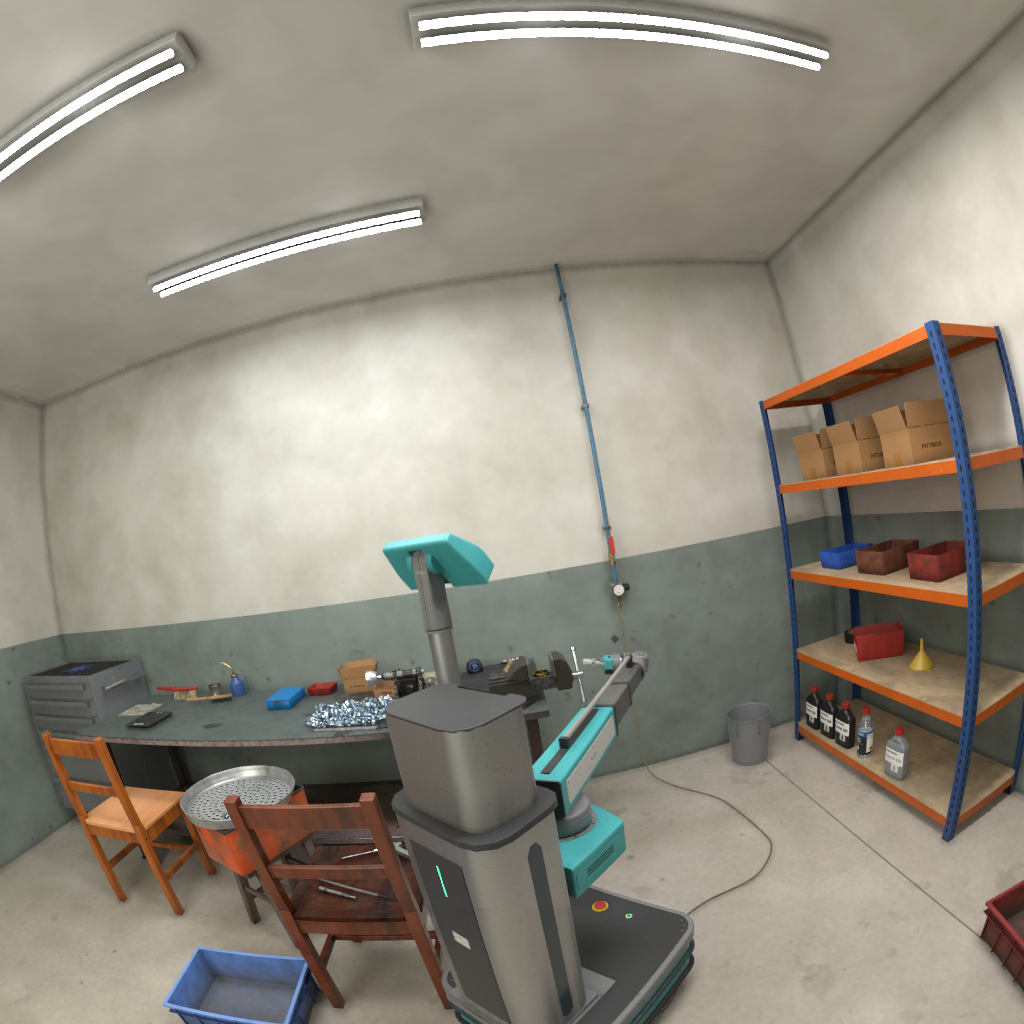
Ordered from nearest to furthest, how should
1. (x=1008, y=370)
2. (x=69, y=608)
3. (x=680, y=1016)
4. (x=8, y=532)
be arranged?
(x=680, y=1016)
(x=1008, y=370)
(x=8, y=532)
(x=69, y=608)

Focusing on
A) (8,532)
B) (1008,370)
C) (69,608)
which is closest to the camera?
(1008,370)

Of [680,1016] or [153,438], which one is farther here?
[153,438]

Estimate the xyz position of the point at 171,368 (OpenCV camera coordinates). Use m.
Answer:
(-1.968, -0.829, 2.375)

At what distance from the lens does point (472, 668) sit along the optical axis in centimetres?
223.1

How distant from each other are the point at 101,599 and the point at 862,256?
4.486 meters

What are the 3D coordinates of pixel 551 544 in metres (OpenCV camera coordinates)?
(0.190, 0.157, 2.423)

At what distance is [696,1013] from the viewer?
2.676ft

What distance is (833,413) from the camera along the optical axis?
2262mm

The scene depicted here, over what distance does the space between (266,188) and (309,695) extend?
7.044 feet

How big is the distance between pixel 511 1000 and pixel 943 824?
162.4cm

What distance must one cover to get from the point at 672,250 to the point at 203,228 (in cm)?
224.9

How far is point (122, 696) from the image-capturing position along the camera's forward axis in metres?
2.077

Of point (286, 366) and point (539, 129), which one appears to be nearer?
point (539, 129)

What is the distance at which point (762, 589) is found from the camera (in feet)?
8.052

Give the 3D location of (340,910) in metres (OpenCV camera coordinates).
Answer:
(-0.461, 1.071, 1.003)

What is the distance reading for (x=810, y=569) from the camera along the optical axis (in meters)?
2.123

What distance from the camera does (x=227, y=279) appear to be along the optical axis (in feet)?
6.133

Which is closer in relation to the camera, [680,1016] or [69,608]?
[680,1016]

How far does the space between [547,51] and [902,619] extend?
2.699 meters

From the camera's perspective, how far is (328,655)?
93.18 inches

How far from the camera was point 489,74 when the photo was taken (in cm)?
108.0

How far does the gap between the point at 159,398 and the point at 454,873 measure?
9.351 ft
